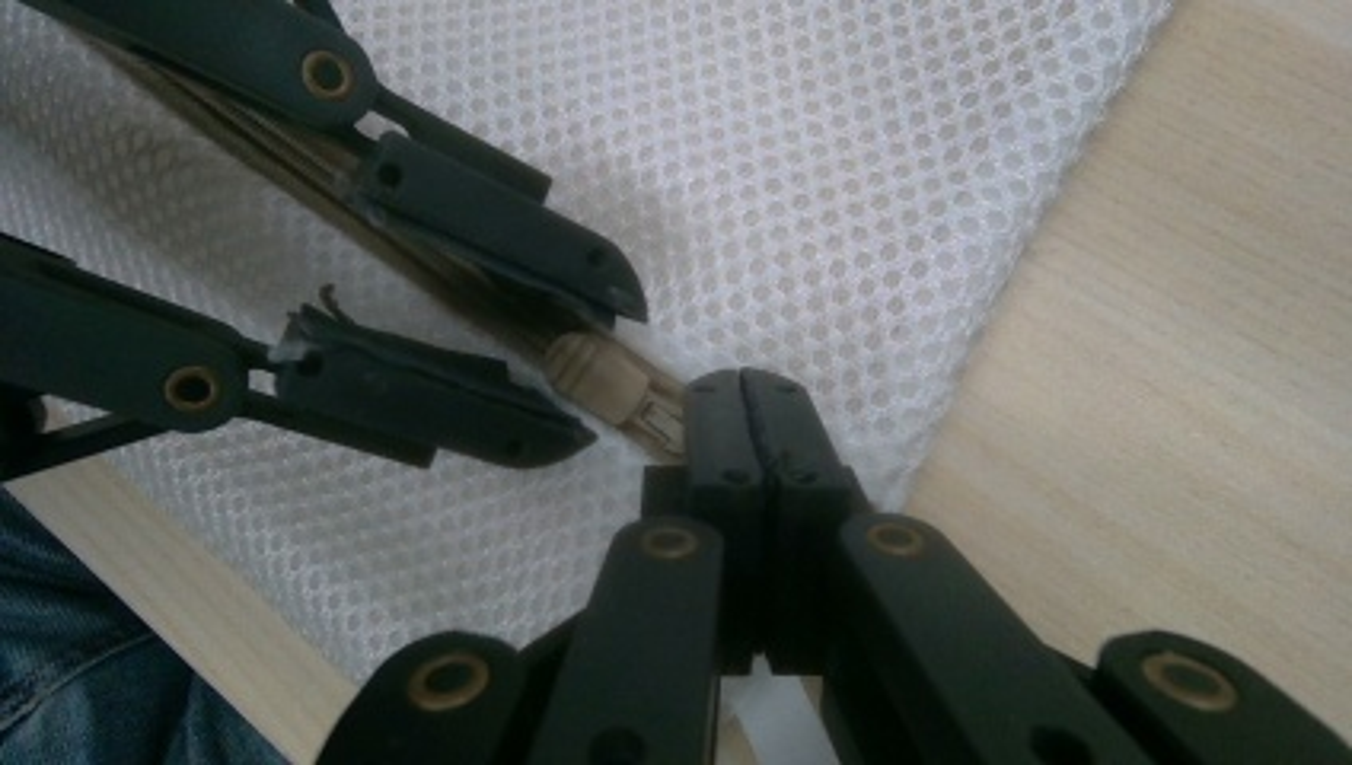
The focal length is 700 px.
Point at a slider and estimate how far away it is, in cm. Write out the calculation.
Position in the image: (617, 384)
Edge pixels: (603, 418), (639, 358)
Size in the image = sqrt((639 - 603)^2 + (418 - 358)^2) = 70 px
Physical size: about 1.0 cm
Depth = focal length * physical size / size in the image = 700 * 1.0 / 70 = 10.0 cm
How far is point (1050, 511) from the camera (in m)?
0.111
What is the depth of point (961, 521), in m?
0.113
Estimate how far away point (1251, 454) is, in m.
0.107
